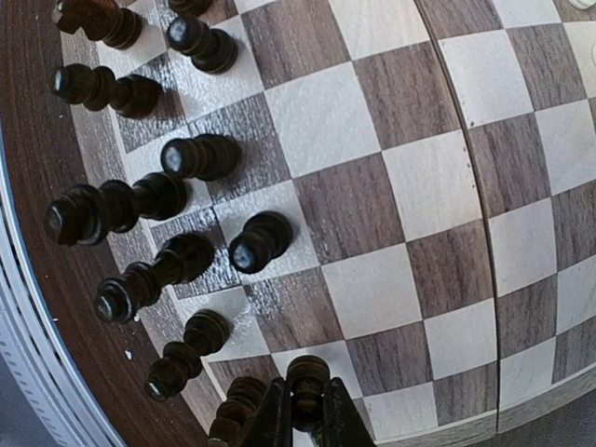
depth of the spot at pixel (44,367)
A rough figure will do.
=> 18 cm.
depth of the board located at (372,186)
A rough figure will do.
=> 10 cm.
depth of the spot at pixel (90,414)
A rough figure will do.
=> 19 cm.
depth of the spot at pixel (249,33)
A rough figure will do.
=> 9 cm.
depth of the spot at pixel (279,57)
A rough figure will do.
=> 9 cm.
